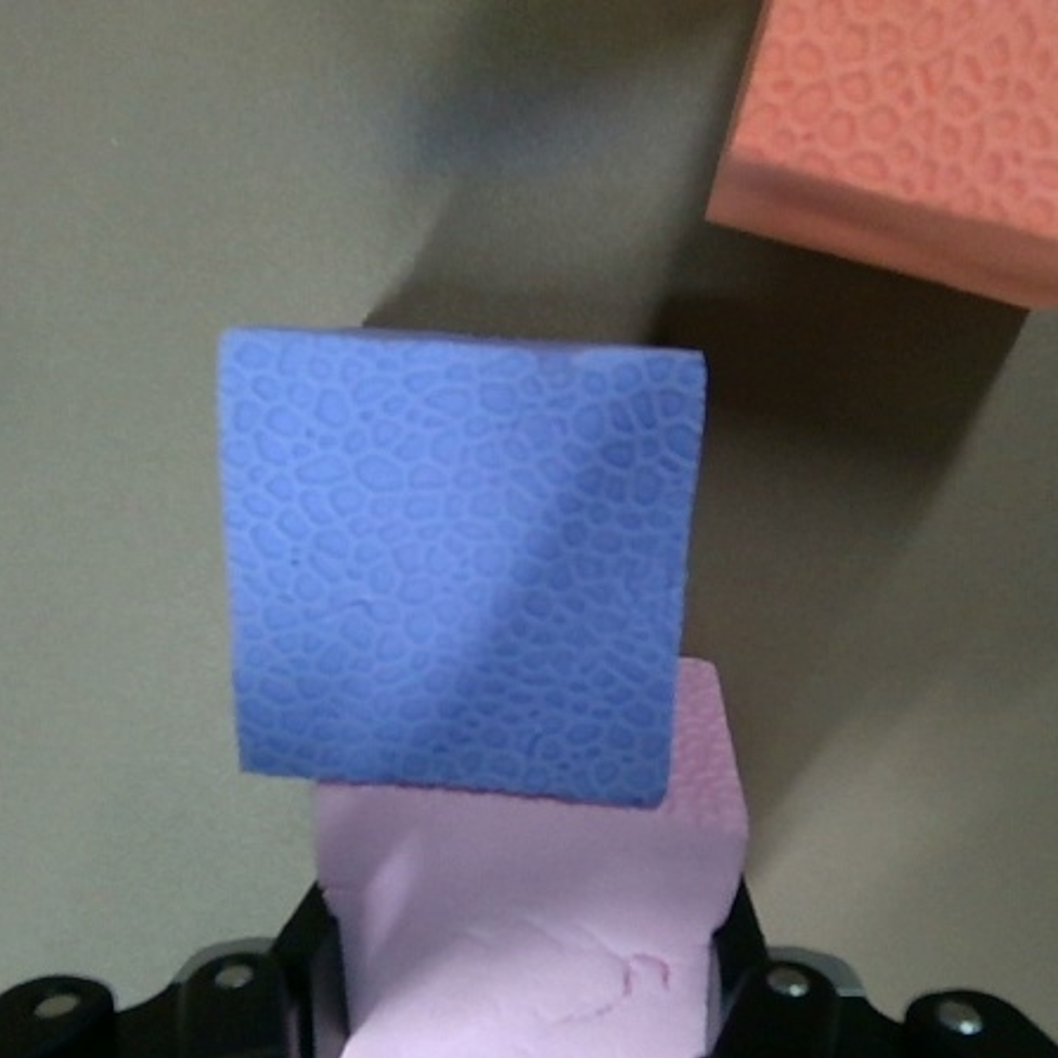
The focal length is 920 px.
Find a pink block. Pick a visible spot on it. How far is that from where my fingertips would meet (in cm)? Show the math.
Where the fingertips would meet: at (534, 925), depth ≈ 16.4 cm
Pink block: at (529, 933), depth ≈ 13.0 cm
Forward = object depth - fingertip depth = 13.0 - 16.4 = -3.4 cm
Right of the fingertips ≈ 0.1 cm
Down from the fingertips ≈ -1.2 cm
Distance = √(forward² + right² + down²) = √((-3.4)² + 0.1² + (-1.2)²) = 3.6 cm
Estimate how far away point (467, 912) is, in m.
0.129
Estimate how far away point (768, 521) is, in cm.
17.3
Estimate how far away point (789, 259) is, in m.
0.160
